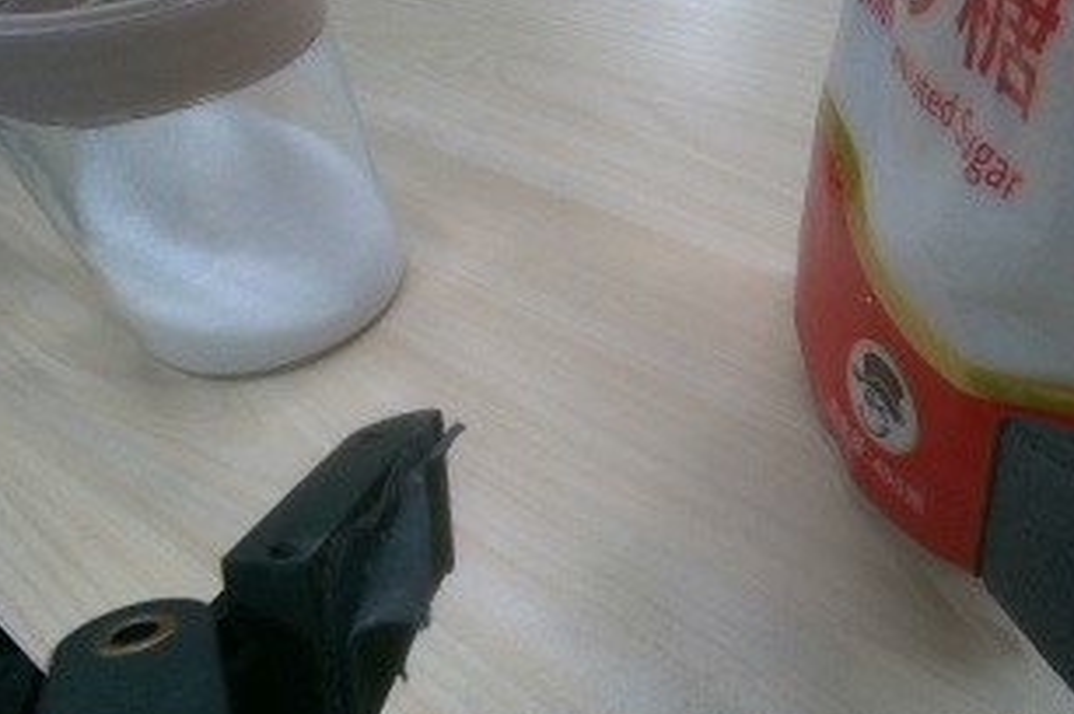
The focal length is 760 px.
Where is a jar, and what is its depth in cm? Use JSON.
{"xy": [155, 92], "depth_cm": 14.7}
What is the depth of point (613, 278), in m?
0.229
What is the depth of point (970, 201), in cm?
10.7
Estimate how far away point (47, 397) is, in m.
0.205
